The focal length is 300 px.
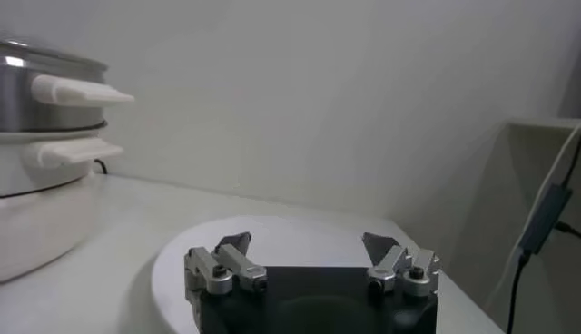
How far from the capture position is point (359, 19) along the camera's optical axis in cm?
60.0

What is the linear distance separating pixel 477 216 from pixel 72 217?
796 mm

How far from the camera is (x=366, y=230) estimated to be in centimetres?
60.8

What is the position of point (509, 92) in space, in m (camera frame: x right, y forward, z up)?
(0.477, 0.651, 0.168)

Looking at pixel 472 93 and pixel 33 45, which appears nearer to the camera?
pixel 33 45

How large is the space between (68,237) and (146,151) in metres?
0.32

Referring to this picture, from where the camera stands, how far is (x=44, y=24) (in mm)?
575

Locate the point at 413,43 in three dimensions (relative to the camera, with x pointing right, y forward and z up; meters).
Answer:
(0.249, 0.616, 0.261)

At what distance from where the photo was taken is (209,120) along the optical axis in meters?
0.63

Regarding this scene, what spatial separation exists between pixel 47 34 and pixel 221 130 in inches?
14.95

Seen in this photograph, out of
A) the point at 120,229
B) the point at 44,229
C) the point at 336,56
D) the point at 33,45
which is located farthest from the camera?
the point at 336,56

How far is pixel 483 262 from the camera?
743 mm

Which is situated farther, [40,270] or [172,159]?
[172,159]

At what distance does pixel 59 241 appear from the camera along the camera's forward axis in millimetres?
322

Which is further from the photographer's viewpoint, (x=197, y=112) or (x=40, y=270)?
(x=197, y=112)

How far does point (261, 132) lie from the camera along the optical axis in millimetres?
638

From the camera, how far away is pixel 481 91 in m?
0.65

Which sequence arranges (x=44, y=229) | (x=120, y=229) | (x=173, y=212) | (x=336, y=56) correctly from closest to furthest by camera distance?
1. (x=44, y=229)
2. (x=120, y=229)
3. (x=173, y=212)
4. (x=336, y=56)

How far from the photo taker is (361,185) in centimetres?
68.1

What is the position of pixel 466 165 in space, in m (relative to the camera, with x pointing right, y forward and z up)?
(0.399, 0.684, 0.006)

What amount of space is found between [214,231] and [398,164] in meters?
0.45

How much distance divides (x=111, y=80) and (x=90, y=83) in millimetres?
360

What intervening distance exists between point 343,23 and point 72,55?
47.9 cm
